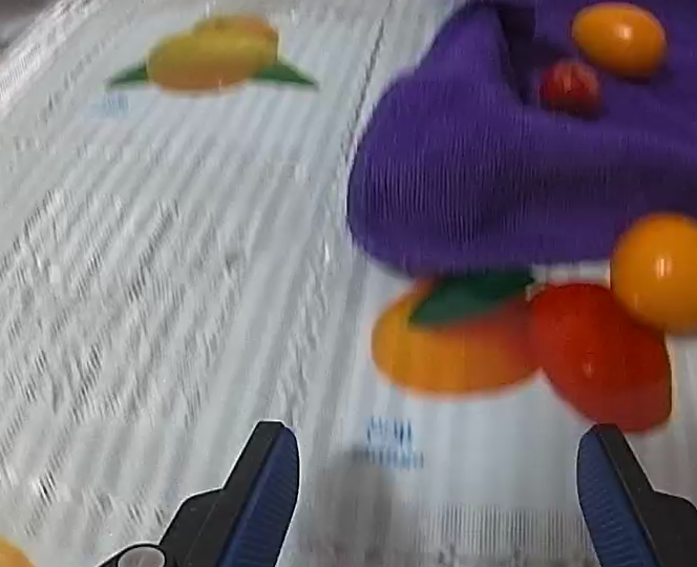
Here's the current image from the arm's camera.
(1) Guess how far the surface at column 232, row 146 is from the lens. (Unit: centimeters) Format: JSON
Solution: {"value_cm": 21.9}
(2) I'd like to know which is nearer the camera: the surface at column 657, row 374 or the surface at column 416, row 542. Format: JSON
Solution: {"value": "surface at column 416, row 542"}
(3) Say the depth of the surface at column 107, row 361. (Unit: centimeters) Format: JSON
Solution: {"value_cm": 16.0}
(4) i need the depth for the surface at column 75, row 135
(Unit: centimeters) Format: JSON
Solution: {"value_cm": 22.3}
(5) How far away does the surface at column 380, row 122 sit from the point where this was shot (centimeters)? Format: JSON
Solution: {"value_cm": 18.1}
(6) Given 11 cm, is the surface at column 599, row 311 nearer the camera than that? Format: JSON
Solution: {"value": false}
